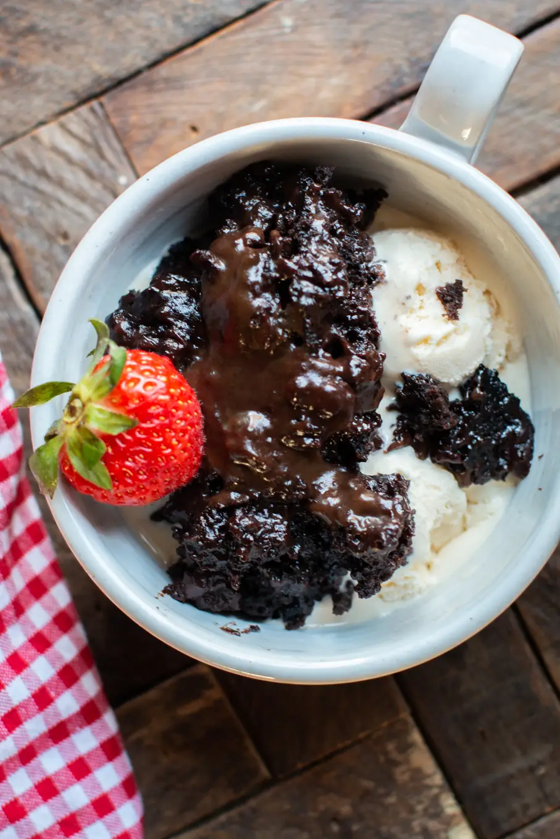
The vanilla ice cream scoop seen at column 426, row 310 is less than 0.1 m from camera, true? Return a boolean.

False

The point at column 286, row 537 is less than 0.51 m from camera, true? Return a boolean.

True

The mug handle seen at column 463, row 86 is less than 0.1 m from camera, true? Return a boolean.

False

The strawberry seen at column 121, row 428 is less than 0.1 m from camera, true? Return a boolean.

False

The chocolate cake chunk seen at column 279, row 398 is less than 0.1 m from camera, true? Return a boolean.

False

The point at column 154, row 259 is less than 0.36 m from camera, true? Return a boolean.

True

